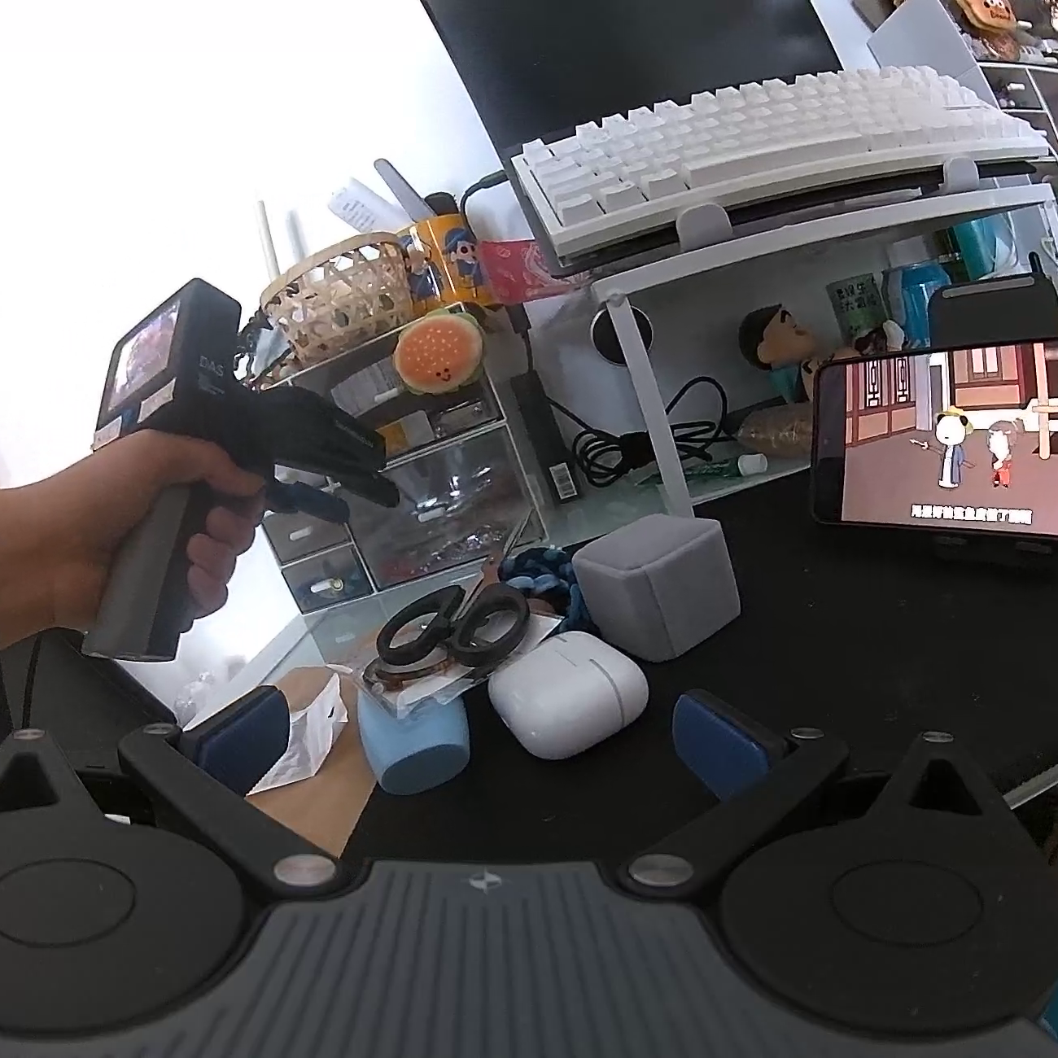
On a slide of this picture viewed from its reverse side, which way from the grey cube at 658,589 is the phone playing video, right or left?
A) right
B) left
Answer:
B)
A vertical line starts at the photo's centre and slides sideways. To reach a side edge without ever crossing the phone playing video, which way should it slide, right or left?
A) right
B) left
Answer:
B)
